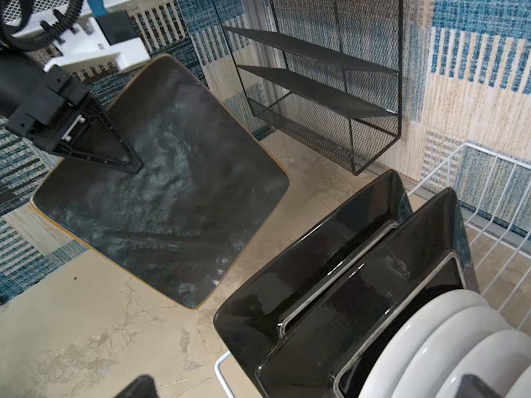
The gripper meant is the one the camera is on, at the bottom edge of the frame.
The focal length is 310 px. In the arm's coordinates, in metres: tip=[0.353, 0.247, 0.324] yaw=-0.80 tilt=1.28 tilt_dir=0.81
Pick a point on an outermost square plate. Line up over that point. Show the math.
Outermost square plate: at (173, 220)
Spot straight below the gripper: below the picture
Error right in the picture ≈ -0.169 m
Error up in the picture ≈ 0.228 m
Picture right, in the arm's axes = (cos(yaw), sin(yaw)) = (cos(-0.80), sin(-0.80)) = (0.697, -0.717)
Picture up, in the arm's axes = (-sin(yaw), cos(yaw)) = (0.717, 0.697)
Move = error right * picture right + error up * picture up = -0.169 * (0.697, -0.717) + 0.228 * (0.717, 0.697) = (0.046, 0.280) m
Goal = tip + move = (0.353, 0.247) + (0.046, 0.280) = (0.399, 0.527) m
Distance to move = sqrt(0.046^2 + 0.280^2) = 0.284 m
Lined up before moving (within 0.02 m)? 0.284 >= 0.02, so no
